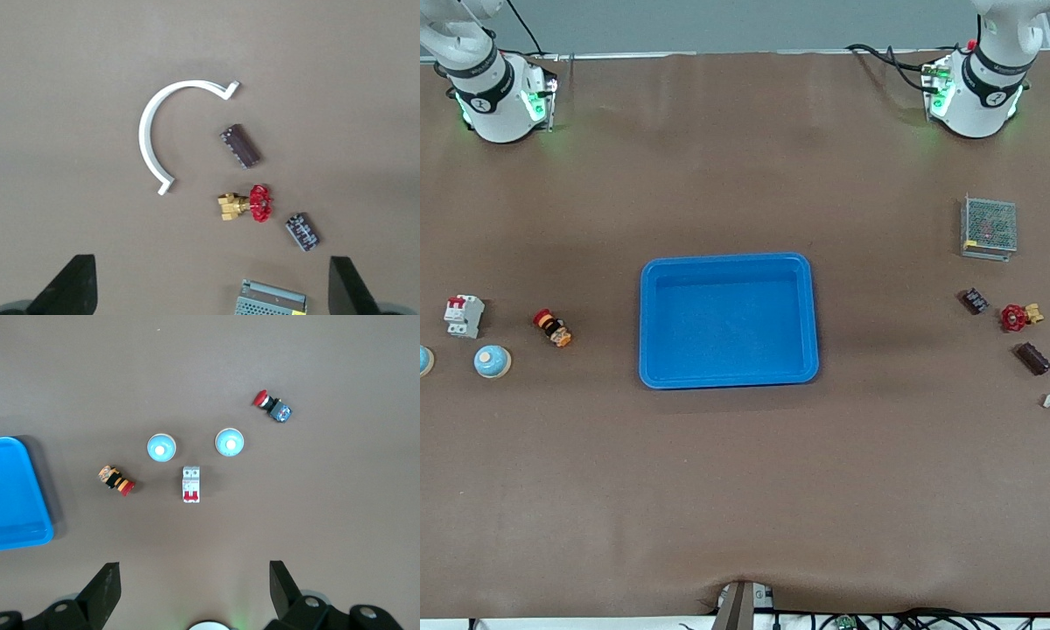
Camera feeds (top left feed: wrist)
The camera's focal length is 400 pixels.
How long is a straight line from the fingertips to the dark brown ribbed capacitor located at [240, 145] in centimetres? Digits only.
Answer:
39
